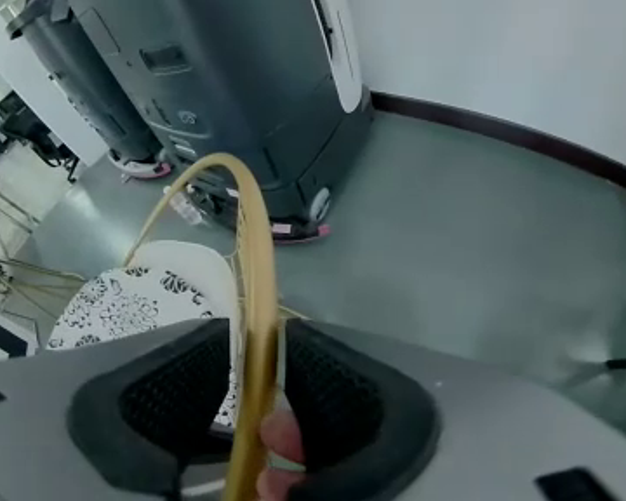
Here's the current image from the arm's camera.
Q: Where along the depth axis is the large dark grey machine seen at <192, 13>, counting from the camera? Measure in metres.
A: 0.30 metres
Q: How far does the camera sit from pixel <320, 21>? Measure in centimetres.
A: 53 centimetres
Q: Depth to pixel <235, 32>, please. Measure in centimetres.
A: 37 centimetres
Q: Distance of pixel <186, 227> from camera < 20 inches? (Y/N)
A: N
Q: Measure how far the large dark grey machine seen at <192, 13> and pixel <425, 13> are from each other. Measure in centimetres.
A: 85 centimetres
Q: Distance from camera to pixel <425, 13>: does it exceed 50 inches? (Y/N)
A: N
